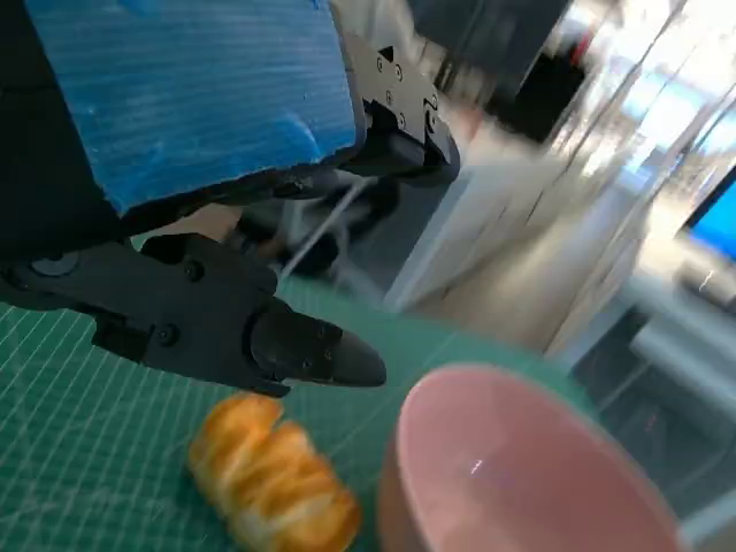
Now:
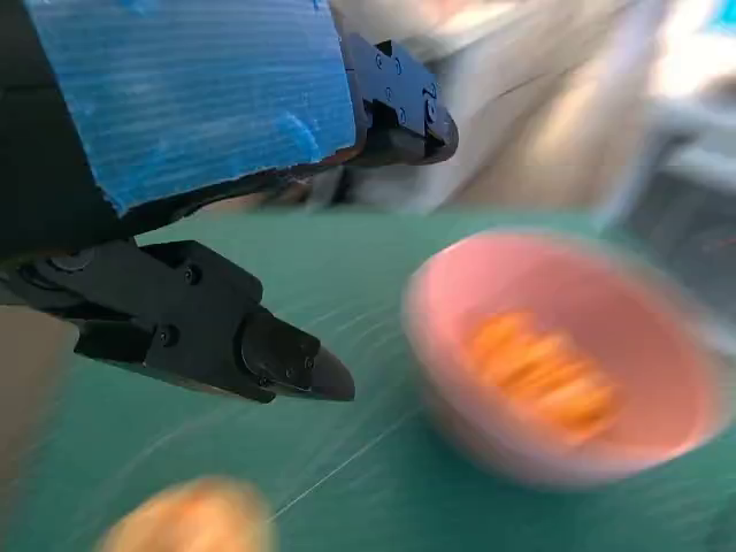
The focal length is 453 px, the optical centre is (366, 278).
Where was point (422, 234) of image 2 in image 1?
[395, 337]
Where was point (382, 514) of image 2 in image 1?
out of view
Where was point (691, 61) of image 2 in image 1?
[654, 252]
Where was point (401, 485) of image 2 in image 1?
out of view
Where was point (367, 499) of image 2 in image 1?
out of view
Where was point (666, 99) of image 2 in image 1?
[633, 277]
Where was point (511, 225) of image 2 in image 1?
[484, 355]
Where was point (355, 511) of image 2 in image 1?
out of view
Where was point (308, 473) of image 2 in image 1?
out of view
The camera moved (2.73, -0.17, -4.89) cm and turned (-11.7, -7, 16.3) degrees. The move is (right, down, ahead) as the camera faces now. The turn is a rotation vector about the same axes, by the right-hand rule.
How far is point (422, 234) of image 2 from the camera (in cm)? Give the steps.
Same point in image 1: (395, 337)
Lens distortion: small
With the camera's turn undone = (395, 337) rotated by (11.7, 7, -16.3) degrees = (453, 227)
Shift in x = 453 - 422 = 31 px
Pixels from centre = 453 - 366 = 87 px
Depth = (focal length × move right - pixels from centre × move ahead) / shift = (453 × 2.73 - 87 × (-4.89)) / 31 = (1236.69 - (-425.43)) / 31 = 1662.12 / 31 = 53.6 cm
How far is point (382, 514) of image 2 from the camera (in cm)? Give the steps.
Same point in image 1: out of view, so can't triangulate
Estimated depth ≈ 28.6 cm
